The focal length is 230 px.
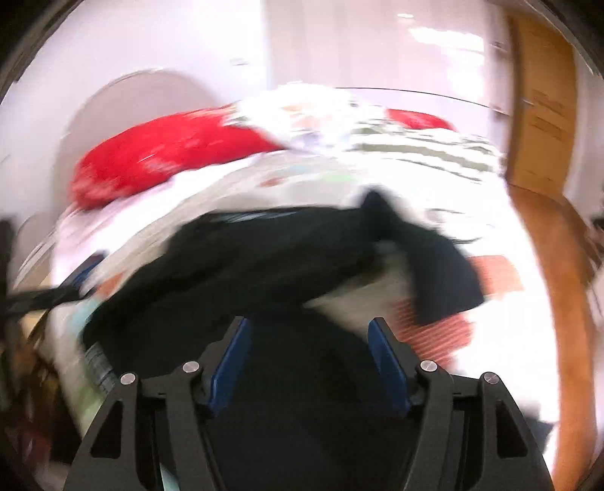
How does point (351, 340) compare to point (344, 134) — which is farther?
point (344, 134)

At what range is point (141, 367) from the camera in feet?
0.55

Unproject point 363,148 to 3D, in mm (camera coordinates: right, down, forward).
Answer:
(144, -289, 540)

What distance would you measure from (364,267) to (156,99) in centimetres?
177.6

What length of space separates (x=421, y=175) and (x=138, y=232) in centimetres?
63.3

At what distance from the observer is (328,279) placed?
0.23 m

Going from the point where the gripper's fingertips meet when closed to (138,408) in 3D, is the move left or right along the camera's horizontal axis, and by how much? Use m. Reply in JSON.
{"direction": "left", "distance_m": 0.055}

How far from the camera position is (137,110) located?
98.0cm

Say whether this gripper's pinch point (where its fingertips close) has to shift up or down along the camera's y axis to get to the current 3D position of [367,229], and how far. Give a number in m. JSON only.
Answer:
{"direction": "up", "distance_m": 0.073}

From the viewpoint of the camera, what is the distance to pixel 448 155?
428 mm

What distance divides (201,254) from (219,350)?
0.712 ft

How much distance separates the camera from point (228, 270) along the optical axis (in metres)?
0.25

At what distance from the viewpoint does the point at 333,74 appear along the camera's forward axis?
1568 millimetres

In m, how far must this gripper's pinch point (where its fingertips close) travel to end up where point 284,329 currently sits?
0.07

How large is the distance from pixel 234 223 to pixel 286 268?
5.30 inches

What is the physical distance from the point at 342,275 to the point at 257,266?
9.1 cm

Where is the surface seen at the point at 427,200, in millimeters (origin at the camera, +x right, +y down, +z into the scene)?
(206, -103, 356)

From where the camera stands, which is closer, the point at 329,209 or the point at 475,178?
the point at 329,209

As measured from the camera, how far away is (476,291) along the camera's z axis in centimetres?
18.9

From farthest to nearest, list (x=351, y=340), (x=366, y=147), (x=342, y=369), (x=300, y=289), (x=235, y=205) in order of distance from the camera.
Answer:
(x=366, y=147) > (x=235, y=205) > (x=300, y=289) > (x=351, y=340) > (x=342, y=369)

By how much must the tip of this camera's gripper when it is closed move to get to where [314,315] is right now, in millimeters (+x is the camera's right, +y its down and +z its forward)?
(5, 14, 77)

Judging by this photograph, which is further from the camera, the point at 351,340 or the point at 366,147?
the point at 366,147

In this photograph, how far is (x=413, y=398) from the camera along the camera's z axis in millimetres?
61

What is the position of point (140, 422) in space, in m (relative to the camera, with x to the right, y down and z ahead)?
(-0.053, 0.051, 0.045)

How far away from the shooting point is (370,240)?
0.26 metres

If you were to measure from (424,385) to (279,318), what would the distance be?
15.6cm

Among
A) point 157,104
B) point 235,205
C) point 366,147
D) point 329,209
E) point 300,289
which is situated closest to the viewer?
point 300,289
